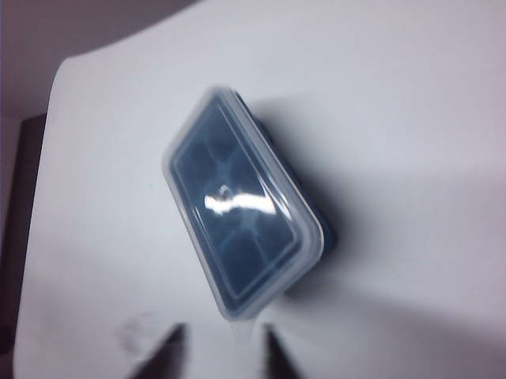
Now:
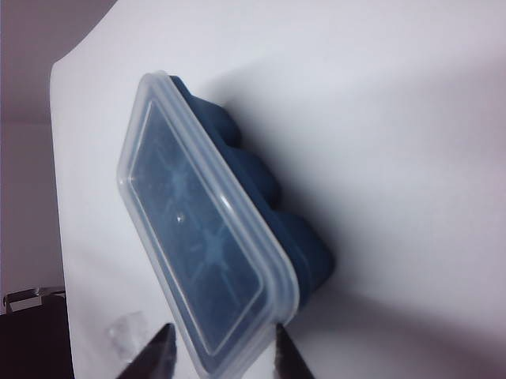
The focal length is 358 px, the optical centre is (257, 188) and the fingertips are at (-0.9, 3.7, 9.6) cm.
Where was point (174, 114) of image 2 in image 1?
[234, 116]
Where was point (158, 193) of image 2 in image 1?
[201, 175]
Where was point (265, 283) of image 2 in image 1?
[297, 235]
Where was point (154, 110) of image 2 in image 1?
[214, 112]
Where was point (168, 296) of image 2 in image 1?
[200, 256]
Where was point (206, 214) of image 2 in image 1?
[247, 192]
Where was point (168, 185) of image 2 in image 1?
[212, 169]
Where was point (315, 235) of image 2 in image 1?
[325, 215]
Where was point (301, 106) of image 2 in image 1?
[325, 123]
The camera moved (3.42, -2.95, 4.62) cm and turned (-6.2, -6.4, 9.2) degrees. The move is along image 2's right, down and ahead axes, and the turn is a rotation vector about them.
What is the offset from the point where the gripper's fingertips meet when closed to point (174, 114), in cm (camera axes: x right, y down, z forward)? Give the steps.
In image 1: (234, 116)
Lens distortion: small
Corrected for the turn = (234, 116) rotated by (6.2, 6.4, -9.2) degrees = (259, 77)
Shift in x = 259 − 174 = 85 px
Pixels from centre = 259 − 257 = 2 px
Depth = (focal length × move right − pixels from centre × move ahead) / shift = (358 × 3.42 − 2 × 4.62) / 85 = (1224.36 − 9.24) / 85 = 1215.12 / 85 = 14.3 cm
Right of the camera = (x − centre x) × depth / focal length = (174 − 257) × 14.3 / 358 = -3.3 cm
Down from the camera = (y − centre y) × depth / focal length = (114 − 188) × 14.3 / 358 = -3.0 cm
From the fingertips = (right, down, depth) − fingertips = (-3.3, -3.0, 14.3) − (-0.9, 3.7, 9.6) = (-2.4, -6.7, 4.7) cm
Would closing now pinch that exact spot? no
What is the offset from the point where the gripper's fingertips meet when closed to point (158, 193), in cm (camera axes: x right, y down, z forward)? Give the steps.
In image 1: (201, 175)
Lens distortion: small
Corrected for the turn = (201, 175) rotated by (6.2, 6.4, -9.2) degrees = (237, 142)
Shift in x = 237 − 158 = 79 px
Pixels from centre = 237 − 257 = -20 px
Depth = (focal length × move right − pixels from centre × move ahead) / shift = (358 × 3.42 − (-20) × 4.62) / 79 = (1224.36 − (-92.4)) / 79 = 1316.76 / 79 = 16.7 cm
Right of the camera = (x − centre x) × depth / focal length = (158 − 257) × 16.7 / 358 = -4.6 cm
Down from the camera = (y − centre y) × depth / focal length = (193 − 188) × 16.7 / 358 = 0.2 cm
From the fingertips = (right, down, depth) − fingertips = (-4.6, 0.2, 16.7) − (-0.9, 3.7, 9.6) = (-3.7, -3.5, 7.1) cm
Would closing now pinch that exact spot? no
